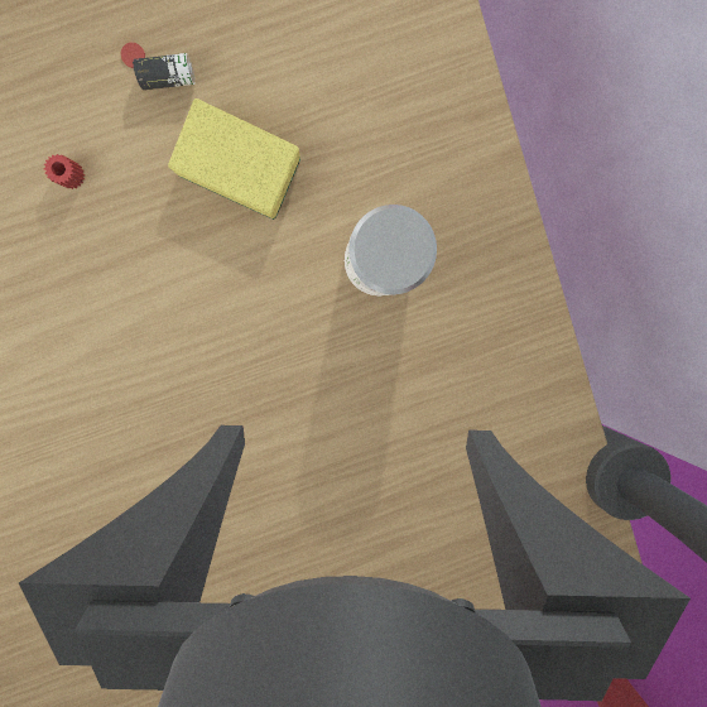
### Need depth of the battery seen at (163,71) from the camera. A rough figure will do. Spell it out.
Four hundred twenty-seven millimetres.

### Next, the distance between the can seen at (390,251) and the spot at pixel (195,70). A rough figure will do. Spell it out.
Two hundred eighty-five millimetres.

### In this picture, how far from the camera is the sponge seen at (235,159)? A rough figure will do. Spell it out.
Four hundred thirty-three millimetres.

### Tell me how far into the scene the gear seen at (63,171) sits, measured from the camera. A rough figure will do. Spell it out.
Four hundred fifty-three millimetres.

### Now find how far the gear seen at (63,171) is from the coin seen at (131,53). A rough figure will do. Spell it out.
One hundred thirty-four millimetres.

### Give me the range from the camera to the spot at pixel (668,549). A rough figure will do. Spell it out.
One thousand two hundred fifty-two millimetres.

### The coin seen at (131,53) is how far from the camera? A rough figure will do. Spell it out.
Four hundred forty-five millimetres.

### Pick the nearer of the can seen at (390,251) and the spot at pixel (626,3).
The can seen at (390,251).

